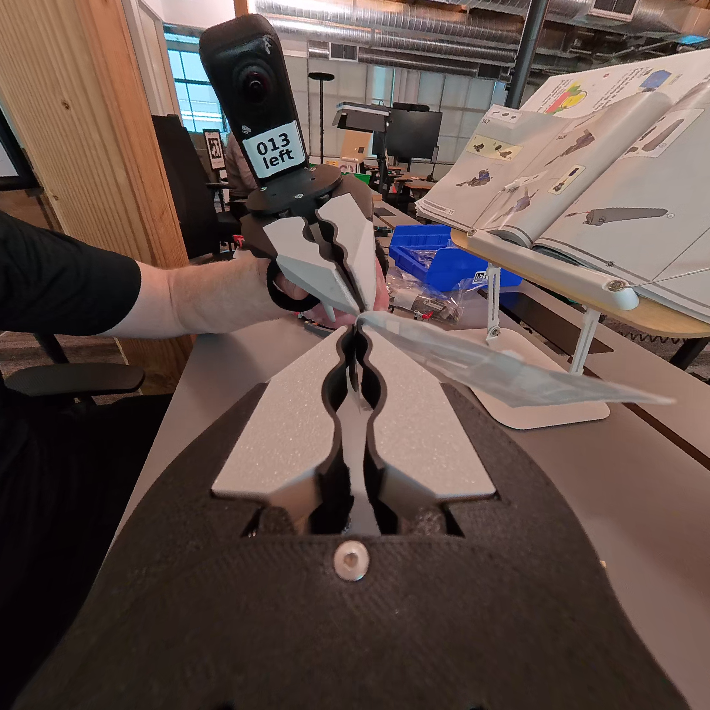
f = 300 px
distance from camera to the spot at pixel column 439, row 244: 0.832 m
closer: the spot at pixel column 385, row 298 or the spot at pixel column 648, row 58: the spot at pixel column 385, row 298
the spot at pixel column 223, row 40 depth estimate: 0.158 m
the spot at pixel column 185, row 31 distance to camera: 4.552 m
the spot at pixel column 107, row 110 z-depth: 0.530 m
the spot at pixel column 121, row 75 depth (from camera): 0.546 m
